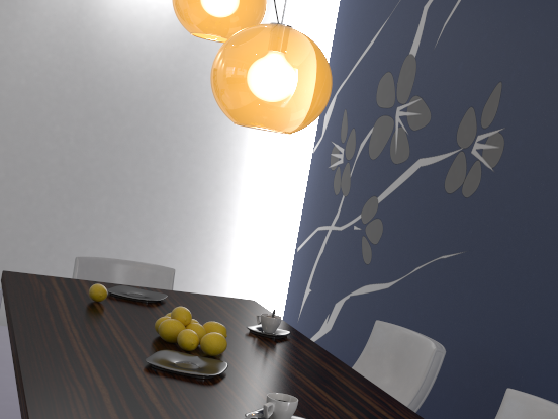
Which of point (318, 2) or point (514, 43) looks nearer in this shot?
point (514, 43)

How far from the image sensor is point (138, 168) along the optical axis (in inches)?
253

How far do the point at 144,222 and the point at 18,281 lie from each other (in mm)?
2830

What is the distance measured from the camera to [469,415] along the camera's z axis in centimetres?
411

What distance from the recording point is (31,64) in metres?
6.11

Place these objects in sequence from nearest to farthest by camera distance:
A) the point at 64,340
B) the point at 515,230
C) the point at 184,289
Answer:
the point at 64,340 → the point at 515,230 → the point at 184,289

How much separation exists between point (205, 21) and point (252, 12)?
17cm

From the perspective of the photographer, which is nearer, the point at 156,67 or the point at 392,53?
the point at 392,53

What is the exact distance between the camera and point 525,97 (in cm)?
404

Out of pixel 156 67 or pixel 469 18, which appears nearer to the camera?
pixel 469 18

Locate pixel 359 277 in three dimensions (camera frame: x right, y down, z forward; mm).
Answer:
(488, 412, 5440)

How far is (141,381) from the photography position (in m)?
2.50

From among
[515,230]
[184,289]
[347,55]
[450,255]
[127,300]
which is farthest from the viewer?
[184,289]

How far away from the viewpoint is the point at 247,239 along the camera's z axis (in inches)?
265

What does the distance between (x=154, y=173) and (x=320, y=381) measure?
3823mm

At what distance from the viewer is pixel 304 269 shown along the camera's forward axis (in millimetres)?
6299

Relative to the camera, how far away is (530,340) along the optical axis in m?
3.76

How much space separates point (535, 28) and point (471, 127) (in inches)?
24.5

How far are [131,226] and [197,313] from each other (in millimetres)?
2910

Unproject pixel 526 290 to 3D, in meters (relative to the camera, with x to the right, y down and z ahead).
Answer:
(1.06, 0.35, 3.84)

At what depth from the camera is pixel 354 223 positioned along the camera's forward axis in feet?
18.5

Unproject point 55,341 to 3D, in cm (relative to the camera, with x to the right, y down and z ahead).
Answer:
(-68, 40, 278)

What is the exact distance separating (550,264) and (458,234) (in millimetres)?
770
